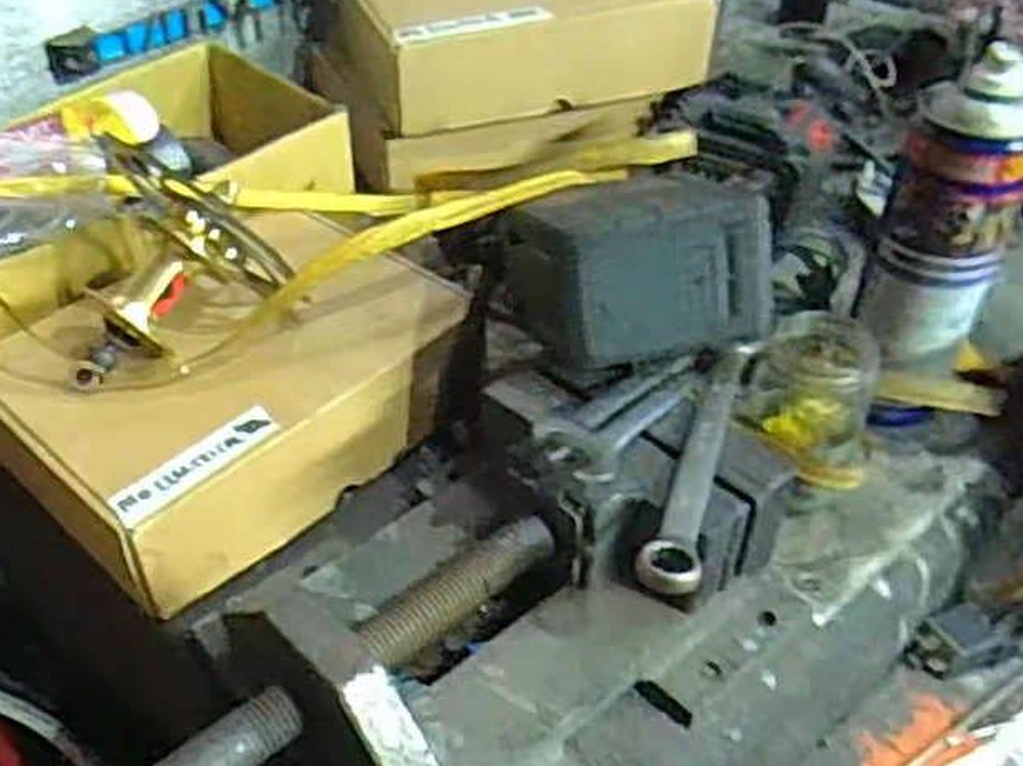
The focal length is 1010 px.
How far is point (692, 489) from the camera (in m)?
0.48
